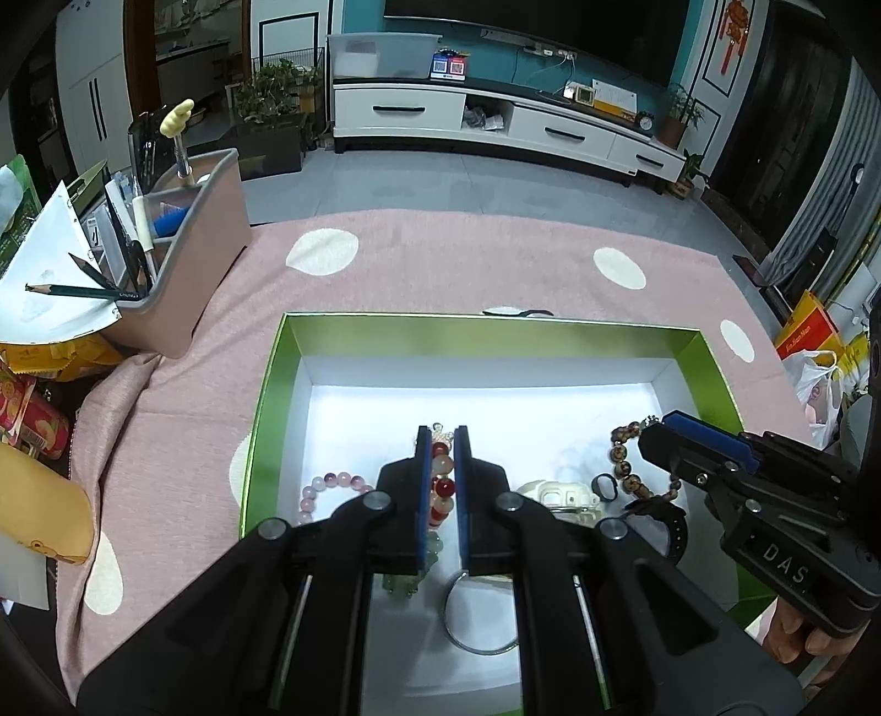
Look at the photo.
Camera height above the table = 7.8 in
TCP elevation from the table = 2.9 in
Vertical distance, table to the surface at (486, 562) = 4.7 in
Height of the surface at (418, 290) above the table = 0.0 in
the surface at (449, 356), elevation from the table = 1.6 in
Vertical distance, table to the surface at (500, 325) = 2.6 in
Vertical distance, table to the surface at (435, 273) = 0.0 in
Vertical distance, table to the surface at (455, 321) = 2.7 in
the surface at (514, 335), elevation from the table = 2.3 in
